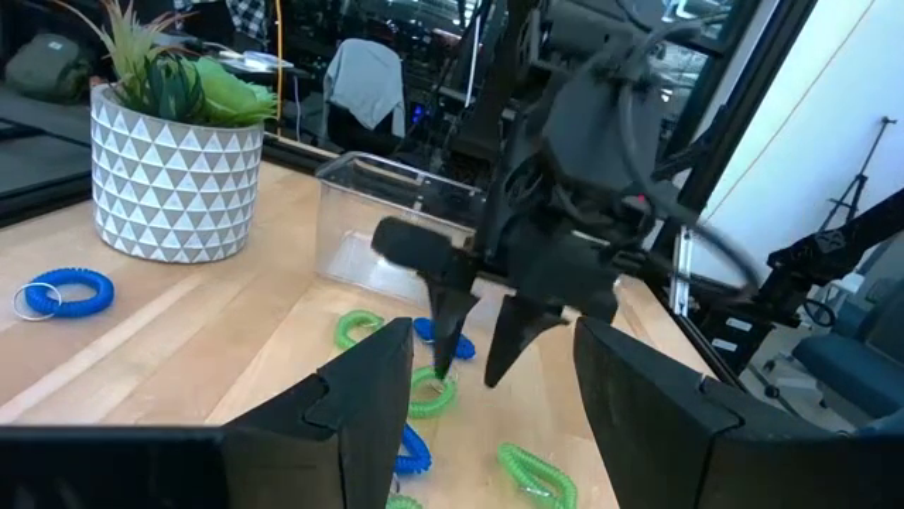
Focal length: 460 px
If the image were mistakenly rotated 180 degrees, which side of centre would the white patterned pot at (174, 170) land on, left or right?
right
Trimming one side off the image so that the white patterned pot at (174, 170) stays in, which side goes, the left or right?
right
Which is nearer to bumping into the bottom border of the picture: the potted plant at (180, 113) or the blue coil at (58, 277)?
the blue coil
